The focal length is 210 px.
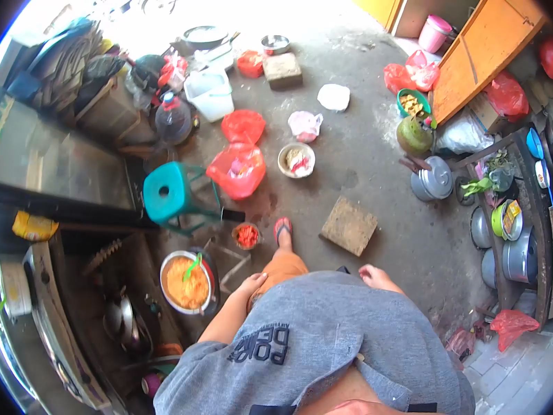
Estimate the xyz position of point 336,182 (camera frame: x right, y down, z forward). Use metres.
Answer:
(0.382, -0.157, 1.308)

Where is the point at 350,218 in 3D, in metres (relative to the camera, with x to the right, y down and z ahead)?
(0.413, 0.063, 1.140)

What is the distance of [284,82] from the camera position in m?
1.41

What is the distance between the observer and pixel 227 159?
1.16 meters

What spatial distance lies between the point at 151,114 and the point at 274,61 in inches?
42.52

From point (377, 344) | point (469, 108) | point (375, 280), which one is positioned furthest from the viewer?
point (469, 108)

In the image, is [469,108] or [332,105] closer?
[469,108]

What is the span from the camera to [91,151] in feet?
3.06

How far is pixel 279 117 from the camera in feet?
4.66

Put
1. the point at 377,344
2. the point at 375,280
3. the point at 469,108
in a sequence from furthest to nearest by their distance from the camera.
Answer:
the point at 469,108
the point at 375,280
the point at 377,344

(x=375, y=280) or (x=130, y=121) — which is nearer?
(x=375, y=280)

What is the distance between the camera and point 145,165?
1326 millimetres

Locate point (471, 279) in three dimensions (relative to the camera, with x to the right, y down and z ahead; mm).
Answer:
(1626, 590, 1125)

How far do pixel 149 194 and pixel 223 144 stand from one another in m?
0.70

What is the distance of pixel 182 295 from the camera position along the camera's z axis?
0.75 m

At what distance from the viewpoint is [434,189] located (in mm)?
1054

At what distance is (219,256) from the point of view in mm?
1190

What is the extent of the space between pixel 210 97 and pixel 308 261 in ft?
3.98

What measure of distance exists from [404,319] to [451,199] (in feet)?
4.92

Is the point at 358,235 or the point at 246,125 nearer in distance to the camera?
the point at 358,235

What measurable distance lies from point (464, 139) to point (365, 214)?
3.048 ft

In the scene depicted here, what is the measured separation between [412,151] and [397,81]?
67.9 cm

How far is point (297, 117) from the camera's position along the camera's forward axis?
4.329 feet
